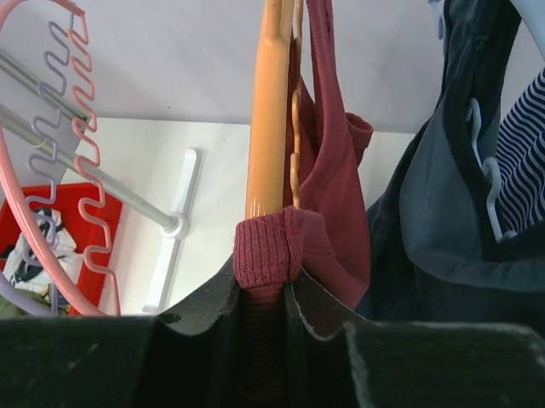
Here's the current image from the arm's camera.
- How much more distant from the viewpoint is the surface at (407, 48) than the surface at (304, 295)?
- 40.1 cm
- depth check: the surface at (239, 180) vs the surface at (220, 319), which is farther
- the surface at (239, 180)
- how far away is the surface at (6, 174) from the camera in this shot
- 23.5 cm
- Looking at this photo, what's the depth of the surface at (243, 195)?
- 70.3 cm
